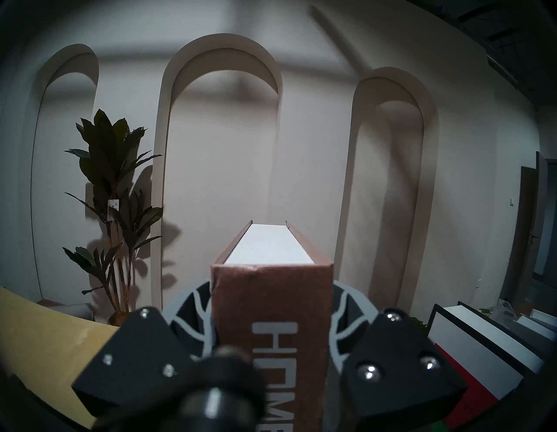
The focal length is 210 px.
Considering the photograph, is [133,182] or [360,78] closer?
[133,182]

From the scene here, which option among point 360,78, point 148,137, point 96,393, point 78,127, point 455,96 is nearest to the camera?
point 96,393

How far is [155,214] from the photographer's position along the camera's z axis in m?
1.266

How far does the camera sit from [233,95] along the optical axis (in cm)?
148.2

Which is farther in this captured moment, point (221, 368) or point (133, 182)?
point (133, 182)

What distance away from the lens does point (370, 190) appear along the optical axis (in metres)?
1.688

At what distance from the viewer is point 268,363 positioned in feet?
0.252

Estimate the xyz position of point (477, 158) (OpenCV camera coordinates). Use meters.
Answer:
(1.828, -0.496, 1.563)

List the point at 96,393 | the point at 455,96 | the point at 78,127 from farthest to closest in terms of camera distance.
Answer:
1. the point at 455,96
2. the point at 78,127
3. the point at 96,393

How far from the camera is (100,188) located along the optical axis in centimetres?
104.5

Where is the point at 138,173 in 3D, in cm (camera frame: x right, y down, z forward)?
(-86.6, -26.3, 129.2)

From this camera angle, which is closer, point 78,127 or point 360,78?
point 78,127

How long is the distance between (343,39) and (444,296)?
228.9cm

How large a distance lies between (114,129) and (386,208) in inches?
77.48

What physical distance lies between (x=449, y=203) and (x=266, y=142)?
157.7 cm

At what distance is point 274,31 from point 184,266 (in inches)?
71.59

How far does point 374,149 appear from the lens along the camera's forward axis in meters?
1.649

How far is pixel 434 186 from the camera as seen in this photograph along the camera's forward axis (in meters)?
1.537

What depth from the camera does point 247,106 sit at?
1501mm

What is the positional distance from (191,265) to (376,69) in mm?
2022

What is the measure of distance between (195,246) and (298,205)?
839mm

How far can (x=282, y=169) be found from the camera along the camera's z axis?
1.399m

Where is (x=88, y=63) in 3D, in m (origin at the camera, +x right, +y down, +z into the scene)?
(-1.484, -1.212, 1.287)
